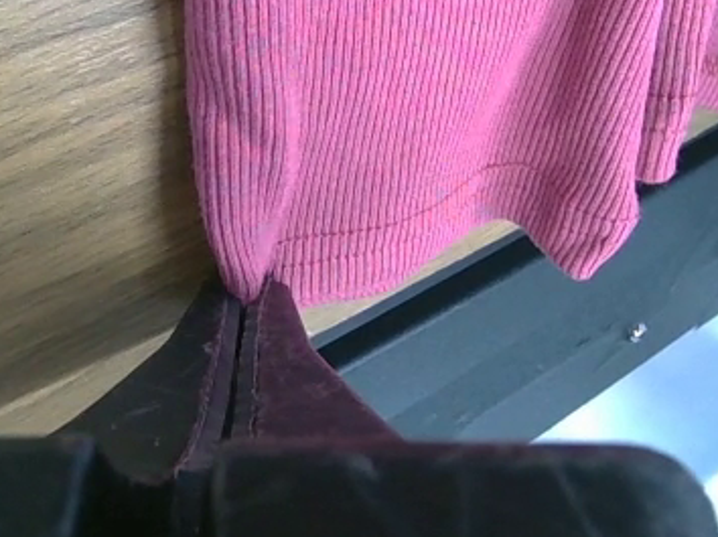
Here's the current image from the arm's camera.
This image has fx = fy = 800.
A string stretched from the point at (469, 27) to the point at (435, 369) would measure 0.125 m.
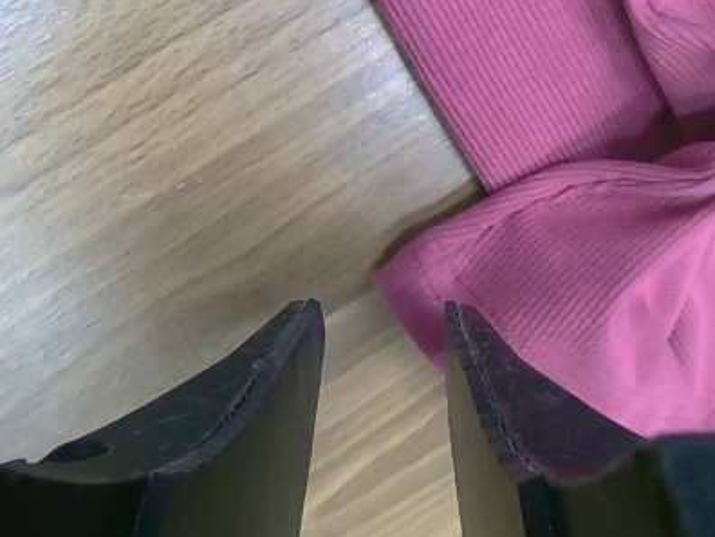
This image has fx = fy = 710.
A string stretched from the point at (31, 71) to the point at (55, 427) would measure 0.078 m.
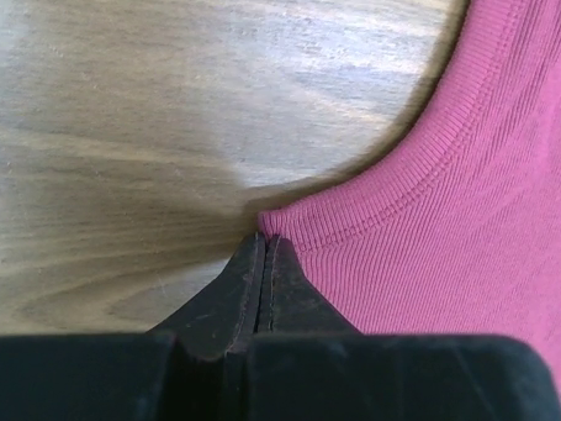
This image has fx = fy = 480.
A string stretched from the point at (544, 53) to the point at (167, 101) would measure 0.129 m.
